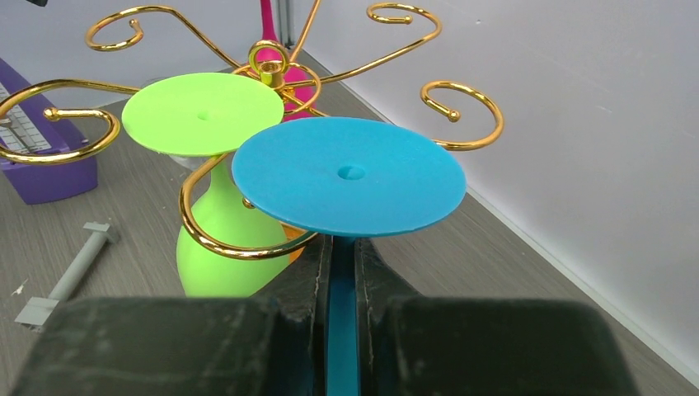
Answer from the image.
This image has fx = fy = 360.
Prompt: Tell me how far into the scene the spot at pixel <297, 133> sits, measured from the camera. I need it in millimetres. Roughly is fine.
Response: 134 millimetres

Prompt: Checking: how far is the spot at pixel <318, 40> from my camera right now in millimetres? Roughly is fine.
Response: 799 millimetres

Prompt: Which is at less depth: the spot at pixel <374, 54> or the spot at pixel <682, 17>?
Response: The spot at pixel <682, 17>

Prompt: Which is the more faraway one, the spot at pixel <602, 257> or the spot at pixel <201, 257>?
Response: The spot at pixel <602, 257>

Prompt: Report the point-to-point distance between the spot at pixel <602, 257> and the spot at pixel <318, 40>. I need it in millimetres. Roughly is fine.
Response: 683 millimetres

